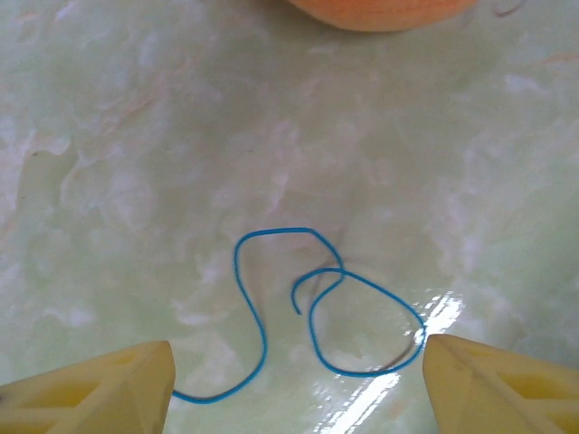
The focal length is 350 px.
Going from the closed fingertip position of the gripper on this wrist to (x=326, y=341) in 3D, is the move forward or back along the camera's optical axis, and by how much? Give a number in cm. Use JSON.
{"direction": "forward", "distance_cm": 8.5}

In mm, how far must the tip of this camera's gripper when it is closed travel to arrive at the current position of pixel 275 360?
94

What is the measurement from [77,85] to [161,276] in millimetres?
116

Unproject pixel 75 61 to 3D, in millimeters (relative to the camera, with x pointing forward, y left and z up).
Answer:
(195, 121, 87)

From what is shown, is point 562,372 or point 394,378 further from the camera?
point 394,378

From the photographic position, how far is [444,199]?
0.586 ft

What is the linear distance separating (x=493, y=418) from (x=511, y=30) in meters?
0.19

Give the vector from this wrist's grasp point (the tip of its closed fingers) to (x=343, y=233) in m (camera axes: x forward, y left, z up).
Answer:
(0.088, -0.024, 0.028)

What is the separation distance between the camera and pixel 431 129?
7.12 inches

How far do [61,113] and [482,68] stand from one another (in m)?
0.23

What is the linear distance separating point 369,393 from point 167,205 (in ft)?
0.47

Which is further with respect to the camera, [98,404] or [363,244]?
[363,244]

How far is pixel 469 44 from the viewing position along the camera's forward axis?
182mm

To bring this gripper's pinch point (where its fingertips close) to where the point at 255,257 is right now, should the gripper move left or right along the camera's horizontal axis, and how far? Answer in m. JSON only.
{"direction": "left", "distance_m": 0.021}

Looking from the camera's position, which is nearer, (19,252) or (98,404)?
(98,404)

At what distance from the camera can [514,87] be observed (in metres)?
0.18

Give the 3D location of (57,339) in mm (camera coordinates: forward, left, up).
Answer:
(187, 126, -65)

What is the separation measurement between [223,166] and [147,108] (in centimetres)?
5.4

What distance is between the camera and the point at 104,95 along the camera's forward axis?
193 mm

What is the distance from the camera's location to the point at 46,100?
0.19m

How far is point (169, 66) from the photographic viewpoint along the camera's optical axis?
0.19m

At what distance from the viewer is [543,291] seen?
0.17 meters

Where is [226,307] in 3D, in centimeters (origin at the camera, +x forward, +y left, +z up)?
(18.2, 3.4, -4.7)

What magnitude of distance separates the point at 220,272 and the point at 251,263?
0.02 metres

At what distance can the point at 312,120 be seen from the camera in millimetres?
185
